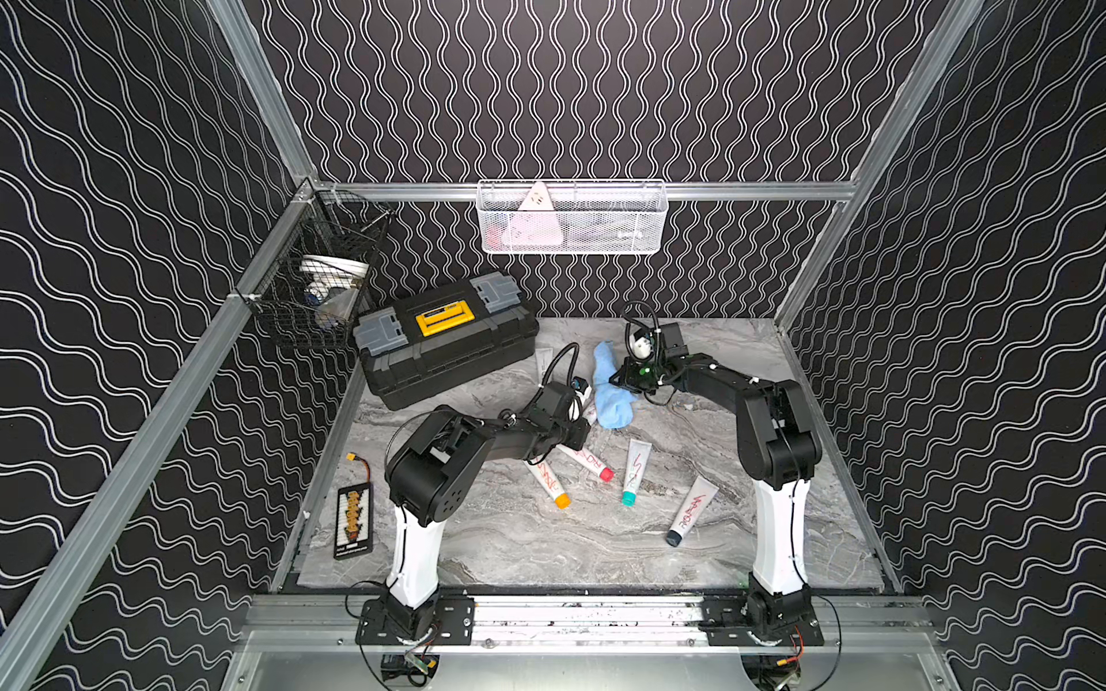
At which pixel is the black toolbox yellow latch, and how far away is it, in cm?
(440, 341), 96.3 cm
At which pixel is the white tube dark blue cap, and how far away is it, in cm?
(703, 490), 91.0 cm
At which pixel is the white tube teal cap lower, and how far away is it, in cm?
(639, 451), 96.2 cm
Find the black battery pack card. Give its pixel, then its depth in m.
(355, 538), 0.839 m
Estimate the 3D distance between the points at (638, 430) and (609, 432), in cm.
6.9
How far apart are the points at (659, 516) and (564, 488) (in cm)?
20.3
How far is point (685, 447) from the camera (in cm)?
97.7
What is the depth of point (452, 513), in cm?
55.2
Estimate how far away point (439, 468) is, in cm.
54.1
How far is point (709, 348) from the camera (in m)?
1.171
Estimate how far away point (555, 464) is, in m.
0.952
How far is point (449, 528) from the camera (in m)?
0.867
